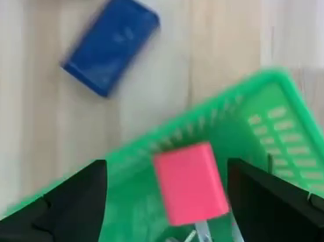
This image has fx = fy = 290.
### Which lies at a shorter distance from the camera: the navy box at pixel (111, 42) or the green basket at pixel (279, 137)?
The green basket is closer to the camera.

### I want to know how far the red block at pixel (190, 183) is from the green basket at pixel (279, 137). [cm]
Close to 5.5cm.

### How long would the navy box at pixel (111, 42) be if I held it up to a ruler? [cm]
About 6.3cm, I think.

